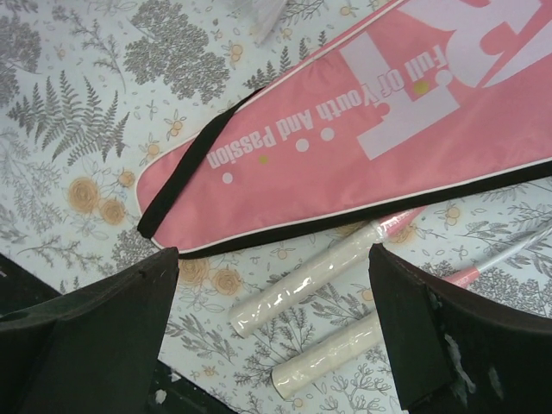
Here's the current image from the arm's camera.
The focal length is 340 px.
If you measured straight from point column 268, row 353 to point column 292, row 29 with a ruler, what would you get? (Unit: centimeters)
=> Somewhere around 31.6 centimeters.
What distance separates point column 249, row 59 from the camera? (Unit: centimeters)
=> 33.1 centimeters or so.
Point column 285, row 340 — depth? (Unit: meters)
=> The camera is 0.333 meters from point column 285, row 340.
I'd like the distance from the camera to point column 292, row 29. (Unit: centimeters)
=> Close to 32.2 centimeters.
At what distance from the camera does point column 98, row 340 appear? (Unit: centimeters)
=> That's 8.3 centimeters.
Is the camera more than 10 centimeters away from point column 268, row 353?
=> yes
